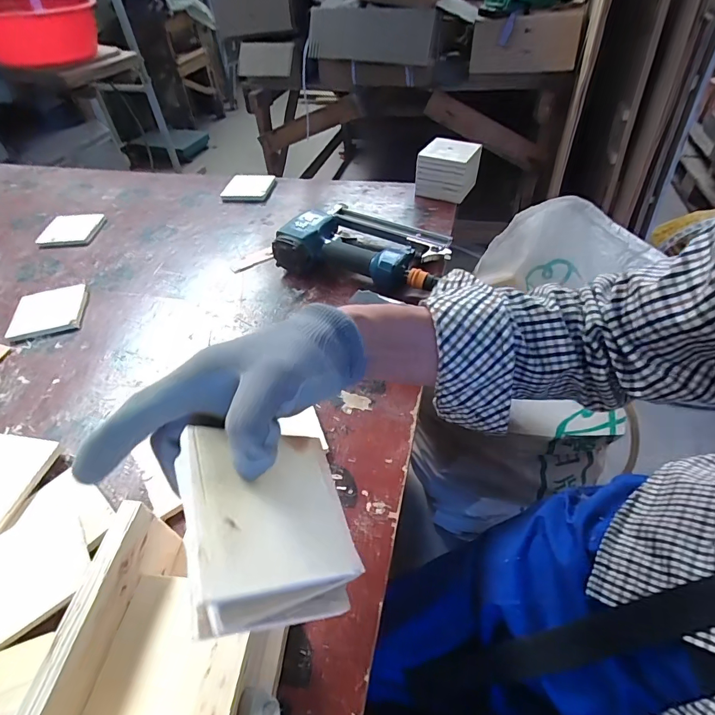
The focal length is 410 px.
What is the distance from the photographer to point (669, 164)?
1281 millimetres

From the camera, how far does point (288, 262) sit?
60.0 cm

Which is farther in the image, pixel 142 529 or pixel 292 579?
pixel 142 529

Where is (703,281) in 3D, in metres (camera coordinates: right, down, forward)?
(0.219, -0.048, 0.258)

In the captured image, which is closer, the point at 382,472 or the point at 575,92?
the point at 382,472

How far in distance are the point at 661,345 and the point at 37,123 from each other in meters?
1.89

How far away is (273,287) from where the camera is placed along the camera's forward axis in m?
0.61

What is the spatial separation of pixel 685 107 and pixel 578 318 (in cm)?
128.3

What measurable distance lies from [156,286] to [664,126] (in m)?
1.44

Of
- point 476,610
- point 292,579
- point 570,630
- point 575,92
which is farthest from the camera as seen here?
point 575,92

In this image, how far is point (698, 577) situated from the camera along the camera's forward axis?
1.087 ft

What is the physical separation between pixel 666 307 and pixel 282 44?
129.7 cm

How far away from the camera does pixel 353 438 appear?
16.74 inches

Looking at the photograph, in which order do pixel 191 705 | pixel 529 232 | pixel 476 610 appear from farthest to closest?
pixel 529 232
pixel 476 610
pixel 191 705

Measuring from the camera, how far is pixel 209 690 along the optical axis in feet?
0.81

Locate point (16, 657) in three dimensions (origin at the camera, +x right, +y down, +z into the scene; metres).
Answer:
(-0.249, 0.219, 0.298)

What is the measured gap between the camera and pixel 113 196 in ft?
2.62

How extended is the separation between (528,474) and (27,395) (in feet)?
2.42

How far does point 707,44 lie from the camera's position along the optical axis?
1.00 metres

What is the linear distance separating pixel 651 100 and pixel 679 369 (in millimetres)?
1330

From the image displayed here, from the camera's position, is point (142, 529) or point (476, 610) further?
point (476, 610)

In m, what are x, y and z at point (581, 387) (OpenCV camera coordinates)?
(0.185, 0.025, 0.338)

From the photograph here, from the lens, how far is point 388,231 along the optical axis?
0.62 metres
